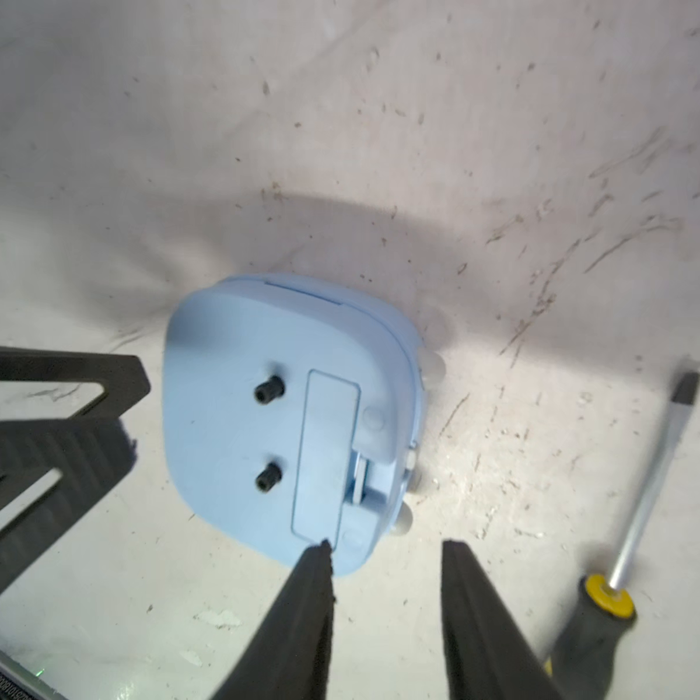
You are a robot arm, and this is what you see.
From the fingertips, the distance to the black-and-yellow screwdriver at (581, 660) comes to 92 millimeters.
